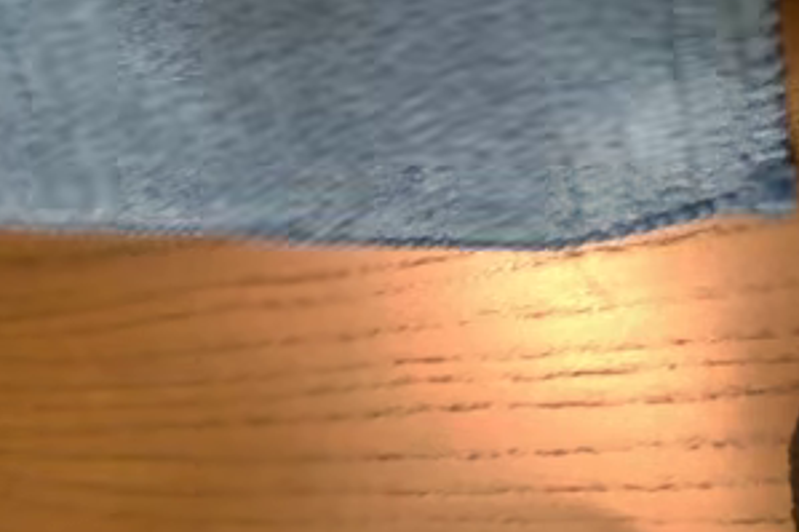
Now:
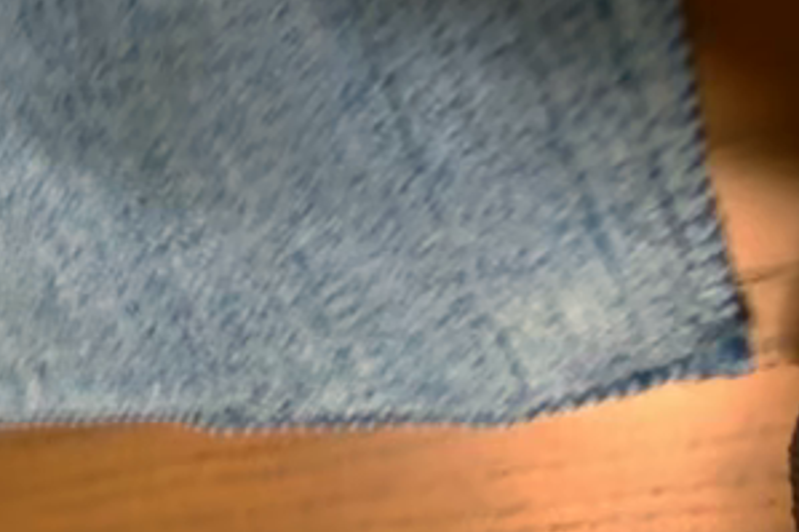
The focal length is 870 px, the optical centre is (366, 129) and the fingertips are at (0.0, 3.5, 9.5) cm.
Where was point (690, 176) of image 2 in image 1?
[765, 17]
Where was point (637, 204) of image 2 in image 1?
[714, 34]
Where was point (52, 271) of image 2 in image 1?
[145, 74]
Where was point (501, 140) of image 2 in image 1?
out of view
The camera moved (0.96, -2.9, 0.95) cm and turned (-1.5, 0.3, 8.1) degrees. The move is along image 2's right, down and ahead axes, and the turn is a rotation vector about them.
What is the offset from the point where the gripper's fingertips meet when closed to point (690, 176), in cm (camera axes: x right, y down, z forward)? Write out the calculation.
Same point in image 1: (765, 17)
Lens distortion: small
Corrected for the turn = (765, 17) rotated by (1.5, -0.3, -8.1) degrees = (740, -61)
Parallax in y = -61 - 176 = -237 px
Pixels from centre = -61 - 129 = -190 px
Depth = (focal length * move down - pixels from centre * move ahead) / parallax = (870 * (-2.9) - (-190) * 0.95) / (-237) = (-2523 - (-180.5)) / (-237) = -2342.5 / (-237) = 9.9 cm
Right of the camera = (x - centre x) * depth / focal length = (690 - 366) * 9.9 / 870 = 3.7 cm
Down from the camera = (y - centre y) * depth / focal length = (176 - 129) * 9.9 / 870 = 0.5 cm
From the fingertips = (right, down, depth) - fingertips = (3.7, 0.5, 9.9) - (0.0, 3.5, 9.5) = (3.7, -3.0, 0.4) cm
Between the fingers? no
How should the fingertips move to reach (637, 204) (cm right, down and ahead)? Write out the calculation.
Same point in image 1: (714, 34)
Lens distortion: small
Corrected for the turn = (714, 34) rotated by (1.5, -0.3, -8.1) degrees = (692, -37)
Parallax in y = -37 - 204 = -241 px
Pixels from centre = -37 - 129 = -166 px
Depth = (focal length * move down - pixels from centre * move ahead) / parallax = (870 * (-2.9) - (-166) * 0.95) / (-241) = (-2523 - (-157.7)) / (-241) = -2365.3 / (-241) = 9.8 cm
Right of the camera = (x - centre x) * depth / focal length = (637 - 366) * 9.8 / 870 = 3.1 cm
Down from the camera = (y - centre y) * depth / focal length = (204 - 129) * 9.8 / 870 = 0.8 cm
From the fingertips = (right, down, depth) - fingertips = (3.1, 0.8, 9.8) - (0.0, 3.5, 9.5) = (3.1, -2.7, 0.3) cm
Between the fingers? no
